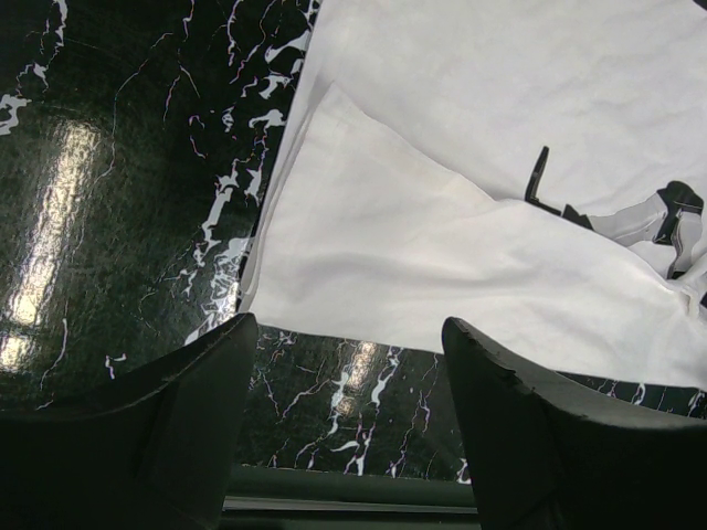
**Question:** How far ahead of the fingertips is the white cloth located at <383, 243>, measured along the gripper's pointing direction?
Options: 8 inches | 5 inches
**Answer:** 5 inches

**Question:** aim check on the white cloth located at <383, 243>, tolerance 2 inches
Options: Yes | No
**Answer:** No

